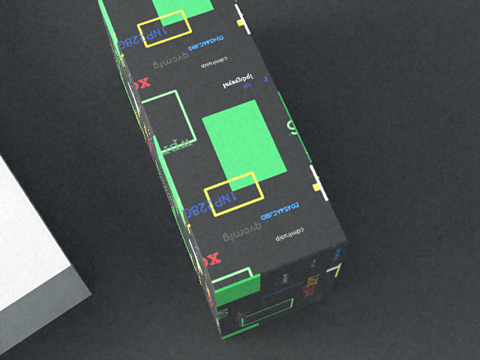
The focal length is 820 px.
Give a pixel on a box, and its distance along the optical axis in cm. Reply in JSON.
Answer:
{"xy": [227, 158], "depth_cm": 35.8}

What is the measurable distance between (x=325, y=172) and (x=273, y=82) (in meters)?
0.101

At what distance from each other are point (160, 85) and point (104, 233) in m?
0.110

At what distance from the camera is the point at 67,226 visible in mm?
448

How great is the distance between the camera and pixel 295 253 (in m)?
0.341

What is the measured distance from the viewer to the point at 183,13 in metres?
0.387

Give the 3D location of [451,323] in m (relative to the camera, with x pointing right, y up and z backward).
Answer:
(0.110, -0.075, -0.425)

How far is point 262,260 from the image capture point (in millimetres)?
340

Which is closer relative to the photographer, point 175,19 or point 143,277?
point 175,19

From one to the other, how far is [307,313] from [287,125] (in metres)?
0.115

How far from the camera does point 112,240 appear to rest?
445 mm

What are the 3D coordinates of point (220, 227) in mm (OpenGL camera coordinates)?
(-8, -20, -346)

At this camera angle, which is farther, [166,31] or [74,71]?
[74,71]

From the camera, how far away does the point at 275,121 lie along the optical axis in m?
0.364

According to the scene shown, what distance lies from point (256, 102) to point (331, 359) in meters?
0.142

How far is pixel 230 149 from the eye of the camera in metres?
0.360

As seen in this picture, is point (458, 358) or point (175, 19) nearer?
point (175, 19)

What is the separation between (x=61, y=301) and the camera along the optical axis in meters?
0.414
